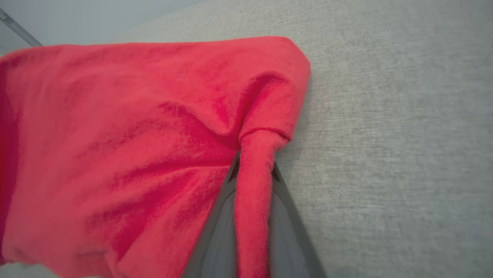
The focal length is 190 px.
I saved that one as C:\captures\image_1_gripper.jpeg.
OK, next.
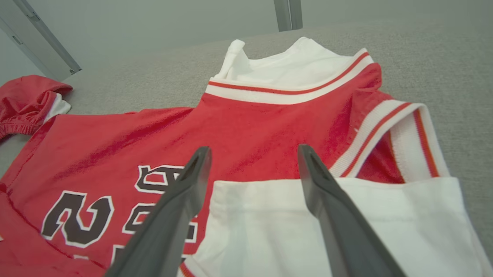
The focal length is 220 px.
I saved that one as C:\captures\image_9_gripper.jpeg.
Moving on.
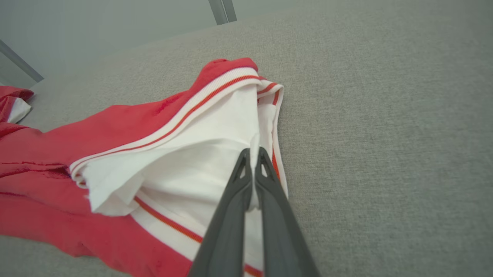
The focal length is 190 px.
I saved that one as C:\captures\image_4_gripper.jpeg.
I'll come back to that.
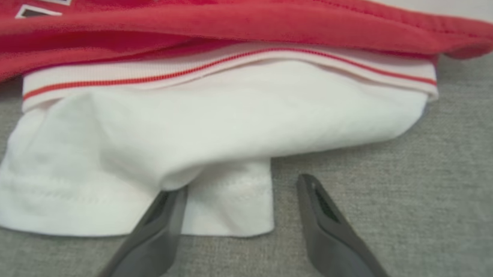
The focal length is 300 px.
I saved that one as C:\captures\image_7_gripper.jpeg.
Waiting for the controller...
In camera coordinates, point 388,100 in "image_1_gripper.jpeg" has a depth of 97 millimetres.
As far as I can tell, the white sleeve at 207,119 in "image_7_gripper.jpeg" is 94 millimetres from the camera.
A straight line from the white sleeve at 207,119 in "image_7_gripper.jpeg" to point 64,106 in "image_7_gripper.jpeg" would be 51 millimetres long.
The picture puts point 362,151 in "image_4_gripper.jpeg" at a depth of 133 millimetres.
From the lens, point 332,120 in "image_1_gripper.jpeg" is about 102 millimetres away.
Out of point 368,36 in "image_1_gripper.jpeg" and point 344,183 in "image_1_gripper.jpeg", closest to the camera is point 344,183 in "image_1_gripper.jpeg".
